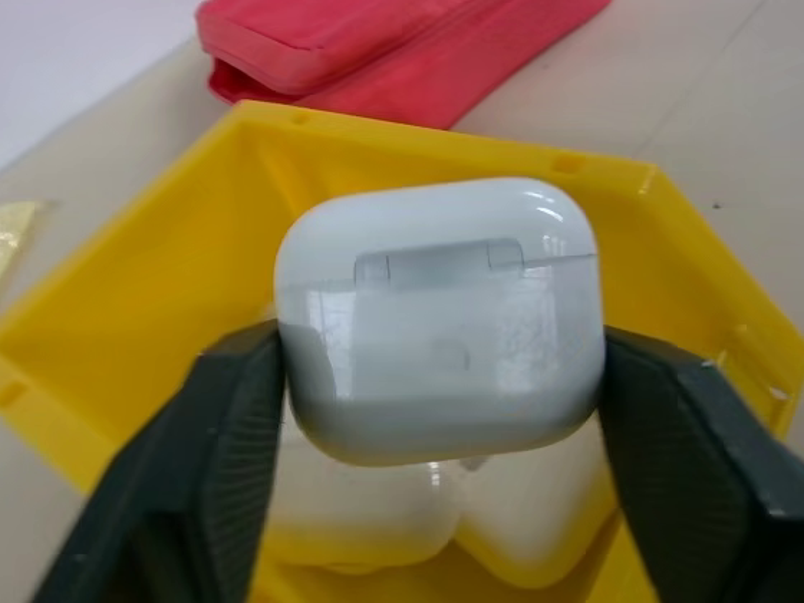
Judging by the image, how wide do you think the case near (x=437, y=315) is, in cm? Return JSON.

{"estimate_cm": 5.1}

